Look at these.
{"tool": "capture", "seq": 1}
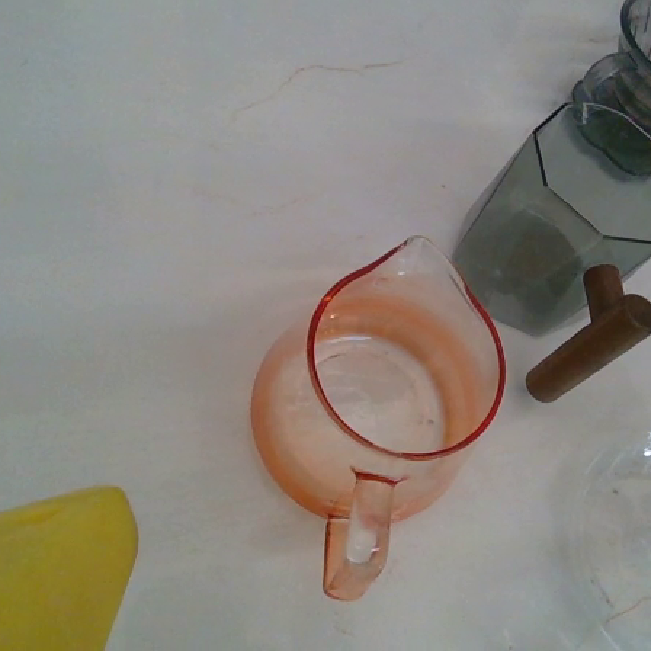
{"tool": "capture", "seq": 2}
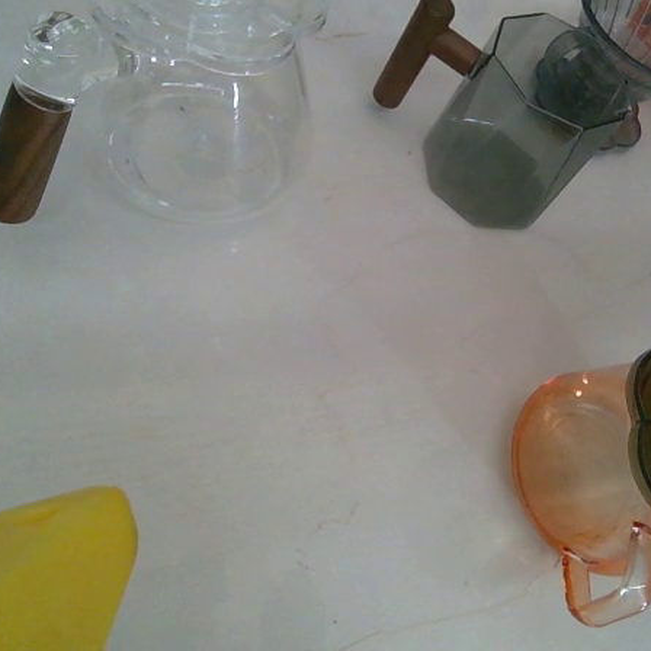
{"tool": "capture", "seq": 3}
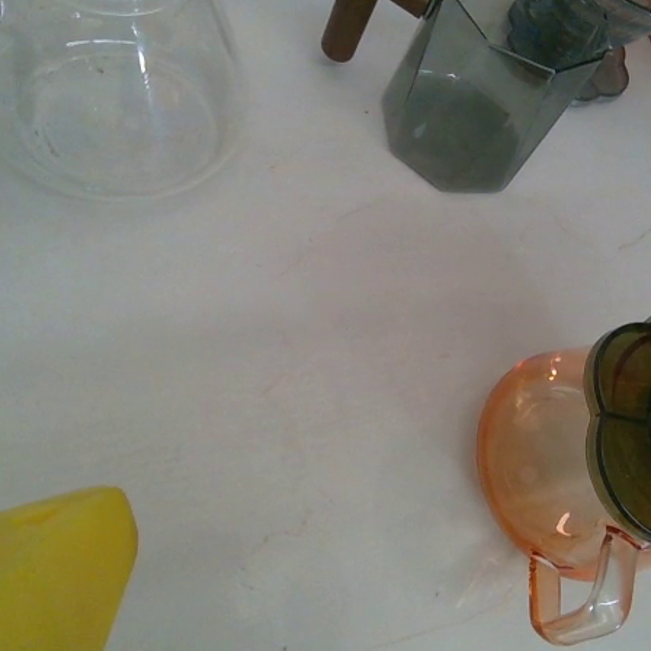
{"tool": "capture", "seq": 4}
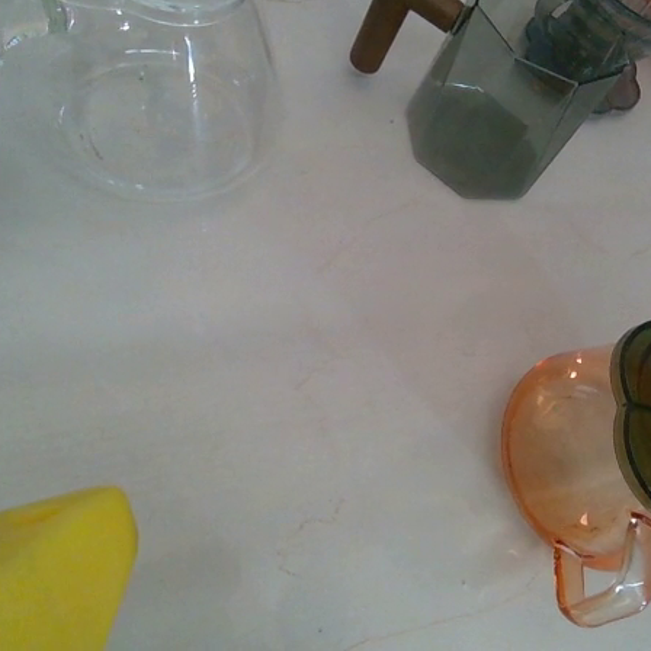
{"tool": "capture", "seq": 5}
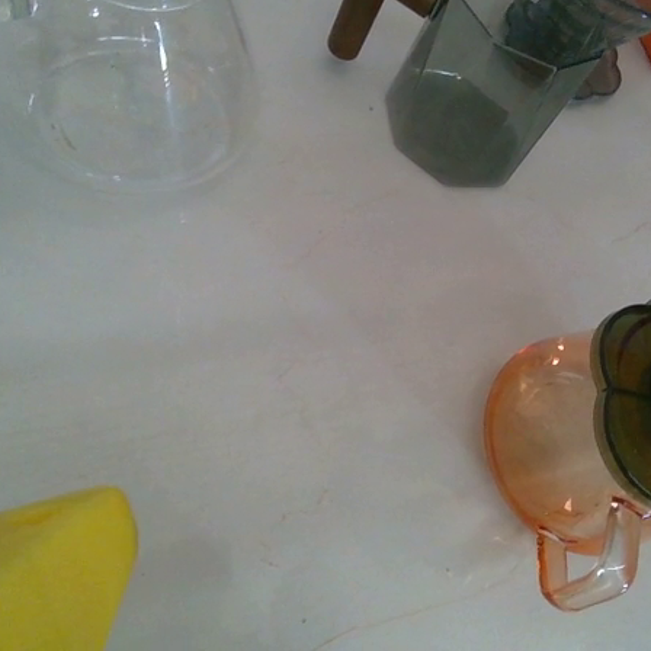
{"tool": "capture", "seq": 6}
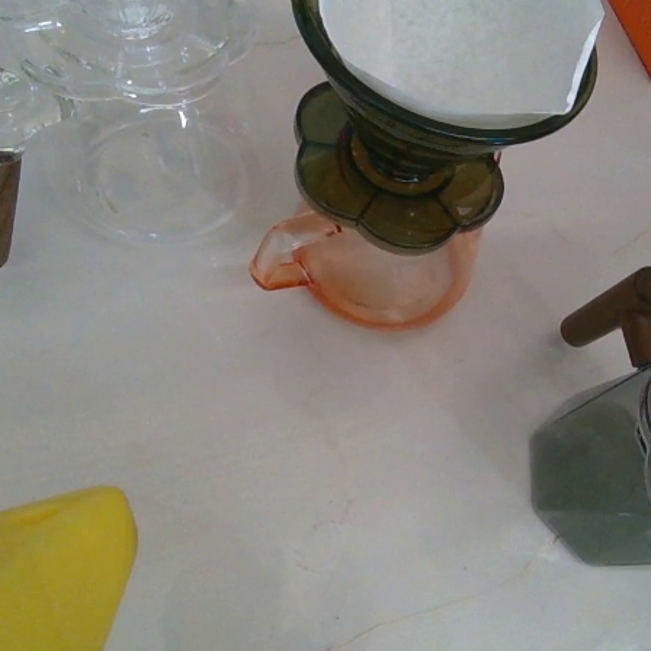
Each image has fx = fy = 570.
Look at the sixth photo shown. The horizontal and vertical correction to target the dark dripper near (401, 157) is 0.2 inches to the left and 1.2 inches up.
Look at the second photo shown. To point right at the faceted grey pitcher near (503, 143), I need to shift 1.9 inches to the right and 0.6 inches up.
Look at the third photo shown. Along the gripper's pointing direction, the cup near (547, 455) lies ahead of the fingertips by 4.8 inches.
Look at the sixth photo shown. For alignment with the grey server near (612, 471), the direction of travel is right.
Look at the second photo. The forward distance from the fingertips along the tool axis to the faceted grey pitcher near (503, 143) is 9.6 inches.
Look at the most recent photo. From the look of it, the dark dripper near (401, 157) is 8.1 inches from the camera.
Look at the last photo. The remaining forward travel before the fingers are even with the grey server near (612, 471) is 4.4 inches.
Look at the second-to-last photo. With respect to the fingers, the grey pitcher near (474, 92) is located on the right.
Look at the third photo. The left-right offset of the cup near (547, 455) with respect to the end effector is 2.2 inches to the right.
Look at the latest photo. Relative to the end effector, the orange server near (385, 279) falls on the left.
